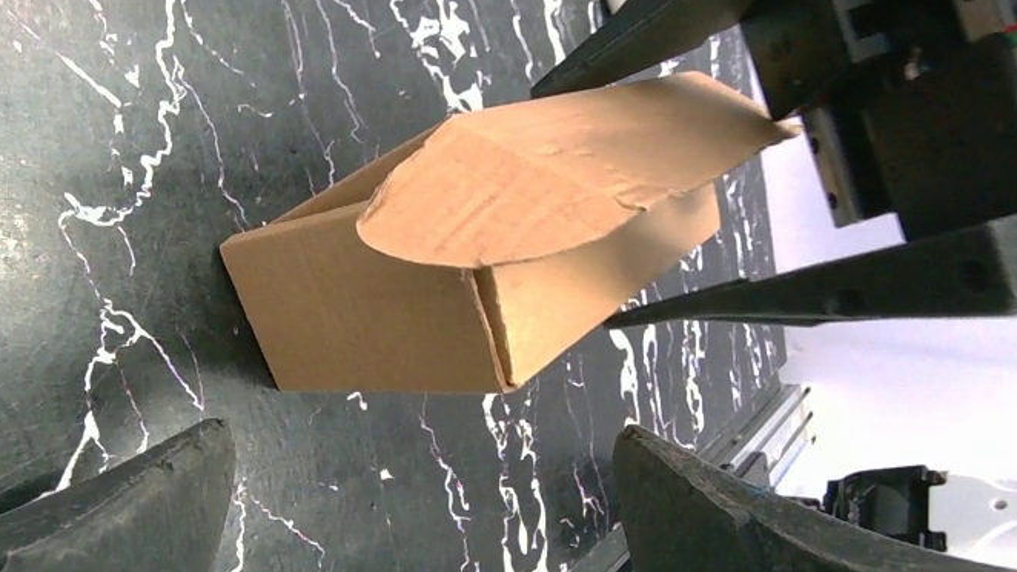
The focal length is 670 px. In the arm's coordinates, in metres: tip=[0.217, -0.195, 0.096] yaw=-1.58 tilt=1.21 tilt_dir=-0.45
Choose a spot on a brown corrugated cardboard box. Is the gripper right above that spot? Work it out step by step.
Brown corrugated cardboard box: pixel (432, 236)
Spot straight below the gripper: (220, 439)
Gap right in the picture ≈ -0.019 m, ignoring height (the point only appears right of the landing spot because of the viewpoint)
Gap up in the picture ≈ 0.038 m
Picture right, in the arm's axes = (cos(yaw), sin(yaw)) = (cos(-1.58), sin(-1.58)) = (-0.009, -1.000)
Picture up, in the arm's axes = (-sin(yaw), cos(yaw)) = (1.000, -0.009)
Move = gap right × picture right + gap up × picture up = -0.019 × (-0.009, -1.000) + 0.038 × (1.000, -0.009) = (0.038, 0.019) m
Target = tip + move = (0.217, -0.195) + (0.038, 0.019) = (0.255, -0.176) m
Length of the move = √(0.038² + 0.019²) = 0.042 m
Lined up (within 0.02 m)? 0.042 ≥ 0.02, so no
